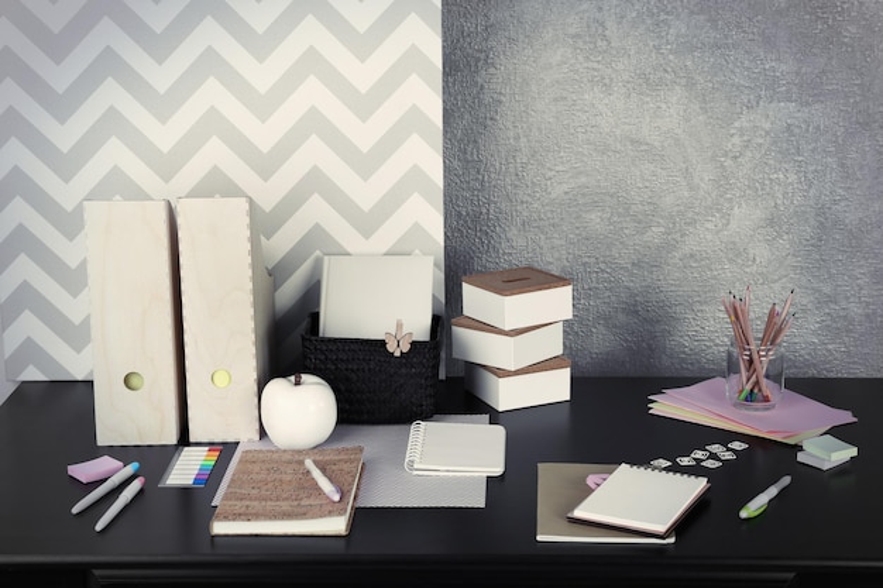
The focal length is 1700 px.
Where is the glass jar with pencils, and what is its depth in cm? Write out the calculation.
Pixel: (756, 354)
Endpoints: (749, 286), (753, 409)
Span in the image = sqrt((753 - 749)^2 + (409 - 286)^2) = 123 px
Physical span ≈ 15.9 cm
Depth = focal length * physical span / span in the image = 1700 * 15.9 / 123 = 219.8 cm
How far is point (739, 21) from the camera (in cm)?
230.8
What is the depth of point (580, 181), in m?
2.36
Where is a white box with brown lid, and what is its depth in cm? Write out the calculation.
Pixel: (516, 298)
Endpoints: (463, 296), (571, 298)
Span in the image = sqrt((571 - 463)^2 + (298 - 296)^2) = 108 px
Physical span ≈ 14.3 cm
Depth = focal length * physical span / span in the image = 1700 * 14.3 / 108 = 225.1 cm
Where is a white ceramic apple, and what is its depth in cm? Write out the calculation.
Pixel: (298, 411)
Endpoints: (261, 411), (336, 411)
Span in the image = 336 - 261 = 75 px
Physical span ≈ 9.1 cm
Depth = focal length * physical span / span in the image = 1700 * 9.1 / 75 = 206.3 cm
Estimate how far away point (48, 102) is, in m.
2.32
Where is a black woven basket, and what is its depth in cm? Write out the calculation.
Pixel: (375, 375)
Endpoints: (303, 358), (437, 388)
Span in the image = sqrt((437 - 303)^2 + (388 - 358)^2) = 137 px
Physical span ≈ 17.6 cm
Depth = focal length * physical span / span in the image = 1700 * 17.6 / 137 = 218.4 cm
